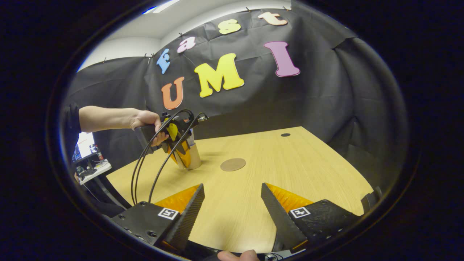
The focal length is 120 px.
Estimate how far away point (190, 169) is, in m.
0.429
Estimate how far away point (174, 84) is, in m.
0.902
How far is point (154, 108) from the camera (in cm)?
103.7
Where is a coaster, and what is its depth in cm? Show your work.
Position in the image: (232, 164)
Edges: (220, 167), (245, 161)
Size in the image = √((245 − 220)² + (167 − 161)²) = 26 px
Physical size ≈ 9.5 cm
Depth = focal length × physical size ÷ size in the image = 120 × 9.5 ÷ 26 = 43.8 cm
